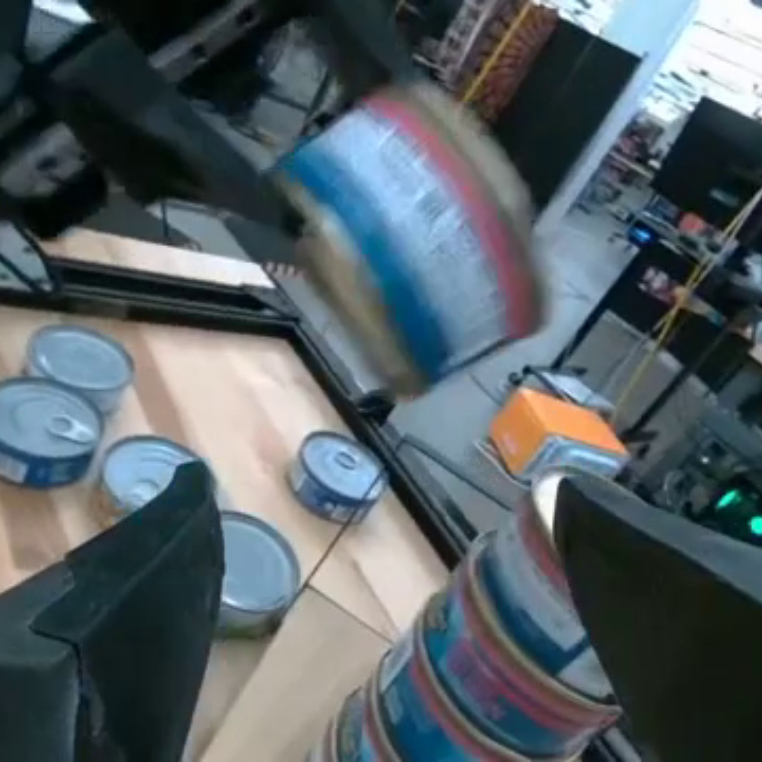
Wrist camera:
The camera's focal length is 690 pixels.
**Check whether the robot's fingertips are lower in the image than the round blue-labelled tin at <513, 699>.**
No.

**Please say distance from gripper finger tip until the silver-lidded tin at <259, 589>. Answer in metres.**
It's 0.372 metres.

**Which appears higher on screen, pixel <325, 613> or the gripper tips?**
The gripper tips are higher in the image.

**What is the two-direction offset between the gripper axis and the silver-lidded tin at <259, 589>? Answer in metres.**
The sideways and vertical offset from the gripper's axis to the silver-lidded tin at <259, 589> is 0.064 metres to the left and 0.233 metres down.

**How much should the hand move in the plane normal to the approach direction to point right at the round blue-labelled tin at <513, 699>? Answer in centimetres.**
It's 5.6 centimetres to the right and 15.0 centimetres down in the gripper's frame.

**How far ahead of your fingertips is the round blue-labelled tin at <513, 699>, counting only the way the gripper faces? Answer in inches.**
4.2 inches or so.

